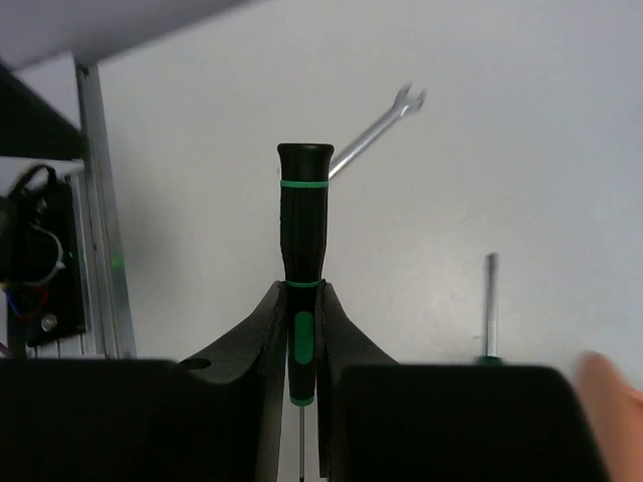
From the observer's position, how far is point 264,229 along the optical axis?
459 millimetres

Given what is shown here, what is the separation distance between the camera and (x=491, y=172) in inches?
17.02

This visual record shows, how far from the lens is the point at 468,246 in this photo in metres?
0.416

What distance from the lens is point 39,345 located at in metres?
0.457

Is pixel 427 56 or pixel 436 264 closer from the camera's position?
pixel 436 264

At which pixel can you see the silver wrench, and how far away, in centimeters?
(377, 131), 46.7 centimeters

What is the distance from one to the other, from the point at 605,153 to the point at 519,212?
0.370ft

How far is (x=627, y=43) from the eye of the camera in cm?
44.4

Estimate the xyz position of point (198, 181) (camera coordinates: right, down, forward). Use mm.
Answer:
(-154, -82, 490)

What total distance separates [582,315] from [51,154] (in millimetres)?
449

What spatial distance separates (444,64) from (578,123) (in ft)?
0.542

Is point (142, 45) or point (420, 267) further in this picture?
point (142, 45)

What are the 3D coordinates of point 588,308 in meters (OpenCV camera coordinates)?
(0.261, 0.060, 0.381)

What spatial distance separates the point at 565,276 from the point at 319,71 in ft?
1.221

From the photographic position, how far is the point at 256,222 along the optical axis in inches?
18.22

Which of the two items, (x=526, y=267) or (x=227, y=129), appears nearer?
(x=526, y=267)

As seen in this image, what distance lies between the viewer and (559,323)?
0.382 metres

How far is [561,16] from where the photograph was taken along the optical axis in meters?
0.467
